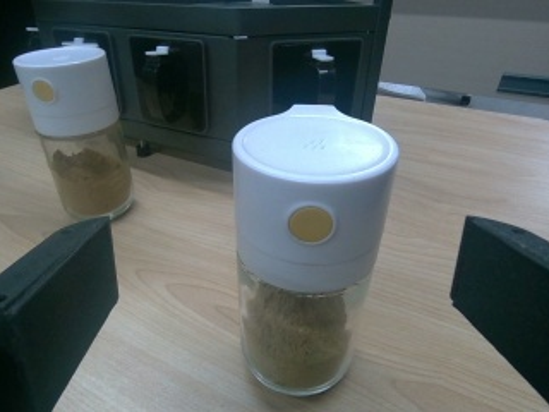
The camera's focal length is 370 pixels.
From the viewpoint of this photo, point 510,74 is 1.417 meters away.
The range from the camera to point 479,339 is 0.222 meters.
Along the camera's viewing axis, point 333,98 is 0.322 meters out.
